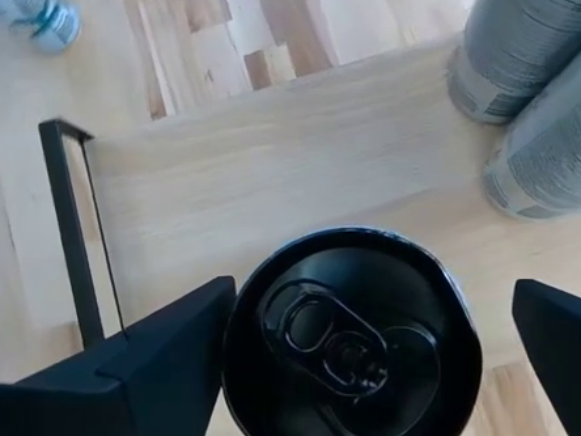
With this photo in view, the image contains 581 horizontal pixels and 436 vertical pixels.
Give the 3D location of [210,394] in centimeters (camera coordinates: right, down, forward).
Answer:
(-1.7, 3.7, 9.1)

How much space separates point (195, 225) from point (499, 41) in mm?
190

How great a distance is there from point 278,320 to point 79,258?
18.1cm

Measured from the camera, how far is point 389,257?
0.307 ft

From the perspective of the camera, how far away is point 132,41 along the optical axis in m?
0.452

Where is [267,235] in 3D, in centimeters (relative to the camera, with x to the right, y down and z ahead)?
(-1.3, 1.0, 25.6)

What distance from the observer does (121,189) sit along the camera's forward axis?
27.4 centimetres

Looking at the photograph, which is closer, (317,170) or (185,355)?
(185,355)

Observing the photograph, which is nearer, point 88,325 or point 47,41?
point 88,325

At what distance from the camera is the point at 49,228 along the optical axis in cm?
44.2

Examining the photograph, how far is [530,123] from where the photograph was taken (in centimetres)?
15.7

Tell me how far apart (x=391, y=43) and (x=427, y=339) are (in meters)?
0.381

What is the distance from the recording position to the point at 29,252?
44.2cm

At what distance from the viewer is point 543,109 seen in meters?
0.145

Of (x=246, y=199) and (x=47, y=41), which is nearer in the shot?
(x=246, y=199)

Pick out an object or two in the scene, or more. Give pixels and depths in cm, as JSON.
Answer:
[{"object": "can", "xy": [355, 342], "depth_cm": 8.5}]

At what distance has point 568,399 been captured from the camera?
0.078 meters

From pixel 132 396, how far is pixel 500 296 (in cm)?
21.9
